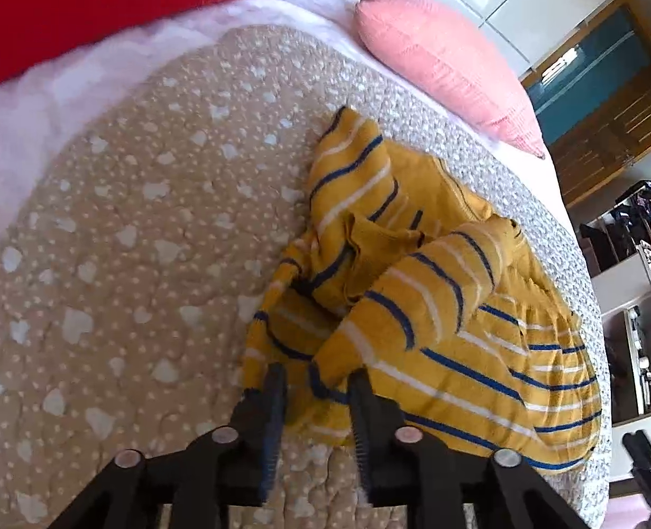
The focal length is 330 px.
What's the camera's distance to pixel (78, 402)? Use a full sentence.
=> The camera is separated from pixel (78, 402) by 10.5 centimetres.
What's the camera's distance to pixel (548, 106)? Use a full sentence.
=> The camera is separated from pixel (548, 106) by 232.3 centimetres.
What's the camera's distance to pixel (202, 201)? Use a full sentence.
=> The camera is separated from pixel (202, 201) by 19.1 centimetres.
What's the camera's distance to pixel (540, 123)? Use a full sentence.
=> The camera is separated from pixel (540, 123) by 250.3 centimetres.
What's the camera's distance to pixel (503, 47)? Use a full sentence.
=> The camera is separated from pixel (503, 47) by 147.1 centimetres.
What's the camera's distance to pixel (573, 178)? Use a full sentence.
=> The camera is separated from pixel (573, 178) by 210.5 centimetres.
